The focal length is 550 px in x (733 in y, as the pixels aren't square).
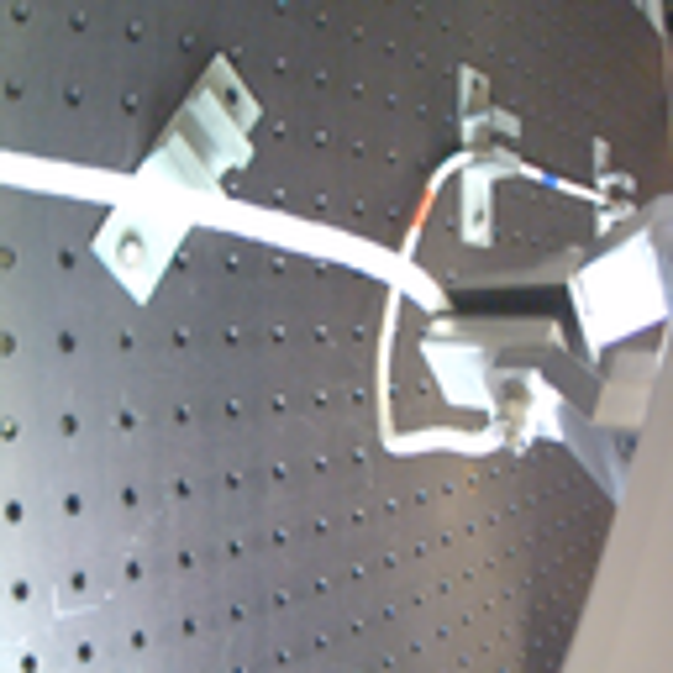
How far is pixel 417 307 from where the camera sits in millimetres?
319

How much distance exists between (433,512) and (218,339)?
0.16m

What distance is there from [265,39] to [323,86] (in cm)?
3.8

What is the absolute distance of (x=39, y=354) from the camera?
195 millimetres

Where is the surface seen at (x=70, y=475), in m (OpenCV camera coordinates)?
(-0.104, 0.042, 0.202)

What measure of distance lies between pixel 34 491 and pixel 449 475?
0.24 m

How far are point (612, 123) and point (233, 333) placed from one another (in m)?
0.43

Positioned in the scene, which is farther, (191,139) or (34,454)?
(191,139)

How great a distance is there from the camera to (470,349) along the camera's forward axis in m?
0.12

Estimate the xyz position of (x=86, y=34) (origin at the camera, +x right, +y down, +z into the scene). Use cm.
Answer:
(-10.1, -9.3, 20.2)

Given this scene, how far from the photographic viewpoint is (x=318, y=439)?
10.86 inches

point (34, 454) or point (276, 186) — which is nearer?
point (34, 454)

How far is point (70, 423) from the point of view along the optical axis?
0.21m

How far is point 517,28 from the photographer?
38.4cm

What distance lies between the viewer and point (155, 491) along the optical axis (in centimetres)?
22.4

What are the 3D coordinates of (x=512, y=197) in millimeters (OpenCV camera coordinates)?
(129, -74, 376)

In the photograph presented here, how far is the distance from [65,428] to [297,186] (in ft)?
0.45

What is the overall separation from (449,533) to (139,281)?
227 millimetres

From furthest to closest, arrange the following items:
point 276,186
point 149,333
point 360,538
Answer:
point 360,538 → point 276,186 → point 149,333

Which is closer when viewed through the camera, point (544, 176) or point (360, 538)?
point (360, 538)

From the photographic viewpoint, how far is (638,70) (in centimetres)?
53.8

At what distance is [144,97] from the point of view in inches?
8.60

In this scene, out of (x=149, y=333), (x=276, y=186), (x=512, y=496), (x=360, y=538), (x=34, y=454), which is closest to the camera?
(x=34, y=454)
